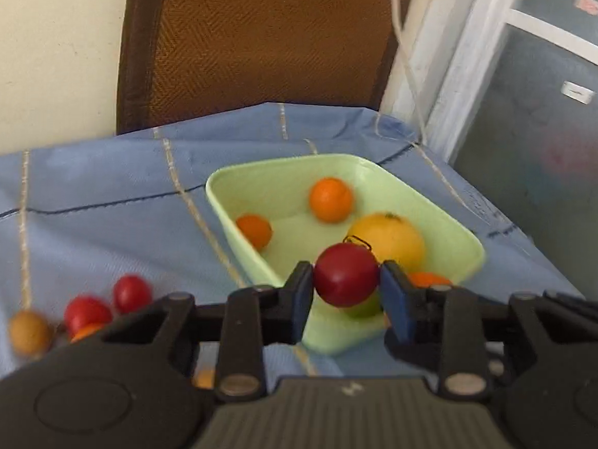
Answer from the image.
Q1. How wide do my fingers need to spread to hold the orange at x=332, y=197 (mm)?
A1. 40 mm.

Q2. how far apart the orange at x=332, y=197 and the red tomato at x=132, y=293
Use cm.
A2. 18.7 cm.

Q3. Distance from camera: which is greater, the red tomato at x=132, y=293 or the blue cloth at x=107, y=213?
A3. The blue cloth.

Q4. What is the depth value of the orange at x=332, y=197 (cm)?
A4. 33.4 cm.

